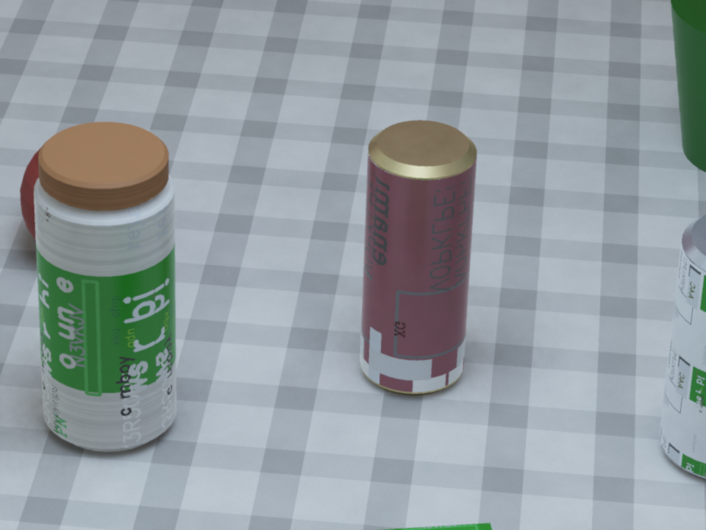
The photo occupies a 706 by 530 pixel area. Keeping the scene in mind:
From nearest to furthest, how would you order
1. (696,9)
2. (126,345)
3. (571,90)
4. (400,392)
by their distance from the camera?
(126,345) < (400,392) < (696,9) < (571,90)

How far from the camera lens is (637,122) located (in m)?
1.576

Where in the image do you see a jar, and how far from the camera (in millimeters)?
(107, 285), 1226 millimeters

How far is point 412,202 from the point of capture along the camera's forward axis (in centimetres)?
126.7

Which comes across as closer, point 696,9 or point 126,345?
point 126,345

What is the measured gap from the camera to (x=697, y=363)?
1246 millimetres

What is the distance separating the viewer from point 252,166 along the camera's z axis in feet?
4.983

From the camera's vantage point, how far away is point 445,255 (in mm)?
1286

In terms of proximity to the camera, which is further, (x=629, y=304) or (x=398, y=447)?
(x=629, y=304)

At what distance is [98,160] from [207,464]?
0.537ft

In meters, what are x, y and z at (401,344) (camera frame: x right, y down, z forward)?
(0.024, 0.040, 1.312)

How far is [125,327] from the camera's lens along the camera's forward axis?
1.241 metres

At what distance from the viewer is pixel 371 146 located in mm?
1280

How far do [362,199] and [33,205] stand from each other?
20.0cm

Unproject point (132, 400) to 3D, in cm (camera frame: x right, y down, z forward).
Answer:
(-10.6, 6.5, 126.4)

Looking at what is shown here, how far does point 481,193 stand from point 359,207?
0.072 m

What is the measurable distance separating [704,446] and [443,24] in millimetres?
487

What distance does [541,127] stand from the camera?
1.567 m
